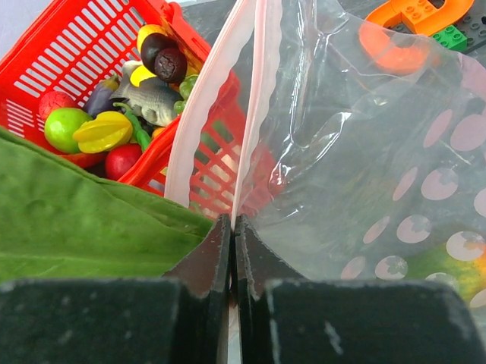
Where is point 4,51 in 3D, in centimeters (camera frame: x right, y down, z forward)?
(-49.8, -27.2, 67.2)

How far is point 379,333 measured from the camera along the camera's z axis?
0.102ft

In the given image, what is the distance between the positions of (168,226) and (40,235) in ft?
0.181

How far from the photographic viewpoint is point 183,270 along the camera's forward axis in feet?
0.276

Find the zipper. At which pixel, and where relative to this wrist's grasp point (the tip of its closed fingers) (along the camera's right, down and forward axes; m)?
(196,114), offset (-0.018, -0.050, 0.008)

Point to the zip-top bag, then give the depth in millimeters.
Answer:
(402, 145), 316 millimeters

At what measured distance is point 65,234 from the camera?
5.65 inches

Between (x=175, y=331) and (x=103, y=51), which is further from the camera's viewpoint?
(x=103, y=51)

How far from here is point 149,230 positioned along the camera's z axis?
6.04 inches

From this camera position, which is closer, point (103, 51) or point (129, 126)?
point (129, 126)

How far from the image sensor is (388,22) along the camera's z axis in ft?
1.514

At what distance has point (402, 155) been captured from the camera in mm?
315

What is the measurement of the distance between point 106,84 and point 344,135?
466 millimetres

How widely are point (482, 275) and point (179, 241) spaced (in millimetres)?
308

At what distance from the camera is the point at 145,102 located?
19.78 inches

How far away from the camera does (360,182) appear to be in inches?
11.98

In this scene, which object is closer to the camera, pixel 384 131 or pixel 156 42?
pixel 384 131

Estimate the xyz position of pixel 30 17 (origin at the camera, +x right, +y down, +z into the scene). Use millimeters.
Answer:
(-461, -357, 699)

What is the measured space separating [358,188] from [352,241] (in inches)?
1.89
